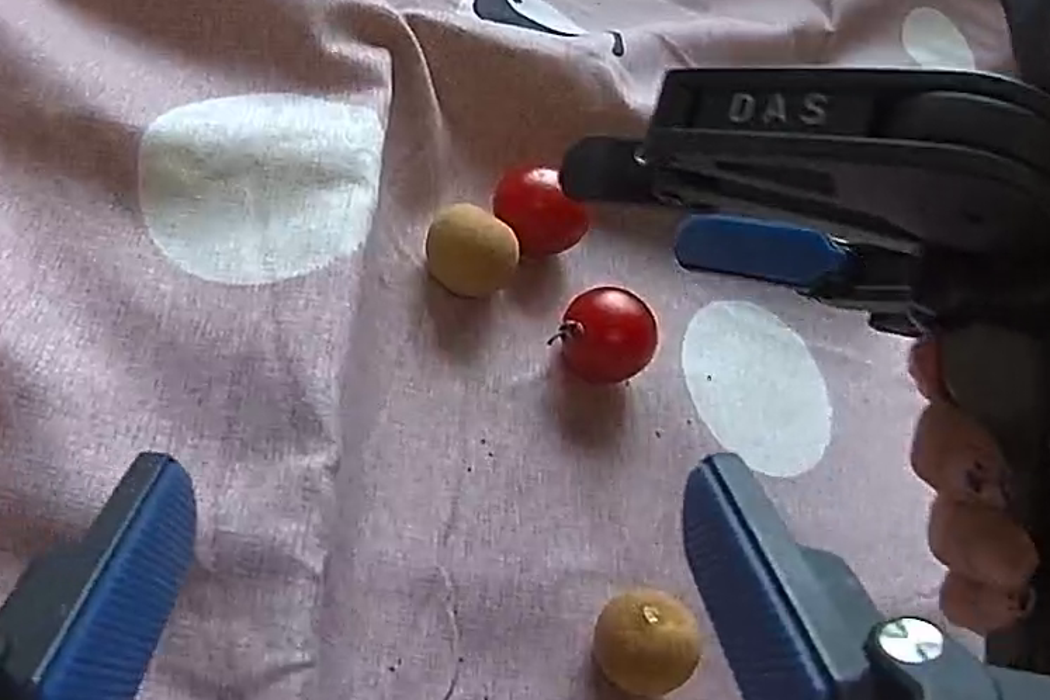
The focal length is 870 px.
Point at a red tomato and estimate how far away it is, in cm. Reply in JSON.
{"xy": [609, 333], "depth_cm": 24.0}
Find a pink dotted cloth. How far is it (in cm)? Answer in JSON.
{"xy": [0, 99], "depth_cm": 20.5}
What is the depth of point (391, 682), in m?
0.174
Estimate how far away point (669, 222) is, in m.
0.312
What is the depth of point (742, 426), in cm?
26.9
